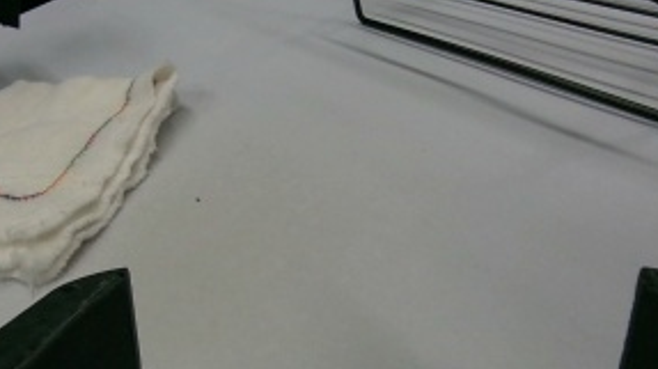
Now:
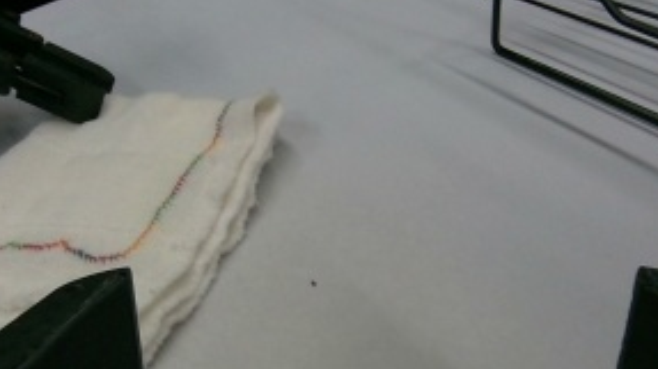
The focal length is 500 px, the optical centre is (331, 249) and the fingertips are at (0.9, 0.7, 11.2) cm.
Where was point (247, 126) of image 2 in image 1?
[148, 91]
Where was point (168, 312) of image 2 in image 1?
[78, 229]
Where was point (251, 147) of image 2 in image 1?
[151, 107]
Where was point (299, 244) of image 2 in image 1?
[190, 175]
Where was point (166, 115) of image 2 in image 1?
[83, 93]
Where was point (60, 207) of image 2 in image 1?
out of view
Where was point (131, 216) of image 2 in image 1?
[51, 166]
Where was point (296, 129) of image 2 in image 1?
[195, 96]
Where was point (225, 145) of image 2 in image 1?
[131, 109]
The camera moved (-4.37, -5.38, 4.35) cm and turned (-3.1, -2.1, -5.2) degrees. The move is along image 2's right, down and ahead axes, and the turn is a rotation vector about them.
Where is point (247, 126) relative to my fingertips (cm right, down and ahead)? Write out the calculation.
Same point in image 1: (148, 91)
Lens distortion: small
Corrected for the turn = (148, 91) rotated by (3.1, 2.1, 5.2) degrees = (181, 48)
Disparity in y = 48 - 126 = -78 px
Pixels from centre = 48 - 249 = -201 px
Depth = (focal length * move down - pixels from centre * move ahead) / disparity = (500 * (-5.38) - (-201) * 4.35) / (-78) = (-2690 - (-874.35)) / (-78) = -1815.65 / (-78) = 23.3 cm
Right of the camera = (x - centre x) * depth / focal length = (247 - 331) * 23.3 / 500 = -3.9 cm
Down from the camera = (y - centre y) * depth / focal length = (126 - 249) * 23.3 / 500 = -5.7 cm
Offset = (right, down, depth) - fingertips = (-3.9, -5.7, 23.3) - (0.9, 0.7, 11.2) = (-4.8, -6.4, 12.1) cm
Is that point where the fingertips would close? no
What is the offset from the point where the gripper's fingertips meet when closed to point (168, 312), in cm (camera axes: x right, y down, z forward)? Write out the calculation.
Same point in image 1: (78, 229)
Lens distortion: small
Corrected for the turn = (78, 229) rotated by (3.1, 2.1, 5.2) degrees = (103, 181)
Disparity in y = 181 - 312 = -131 px
Pixels from centre = 181 - 249 = -68 px
Depth = (focal length * move down - pixels from centre * move ahead) / disparity = (500 * (-5.38) - (-68) * 4.35) / (-131) = (-2690 - (-295.8)) / (-131) = -2394.2 / (-131) = 18.3 cm
Right of the camera = (x - centre x) * depth / focal length = (168 - 331) * 18.3 / 500 = -6.0 cm
Down from the camera = (y - centre y) * depth / focal length = (312 - 249) * 18.3 / 500 = 2.3 cm
Offset = (right, down, depth) - fingertips = (-6.0, 2.3, 18.3) - (0.9, 0.7, 11.2) = (-6.9, 1.6, 7.1) cm
Is that point where the fingertips would close? no
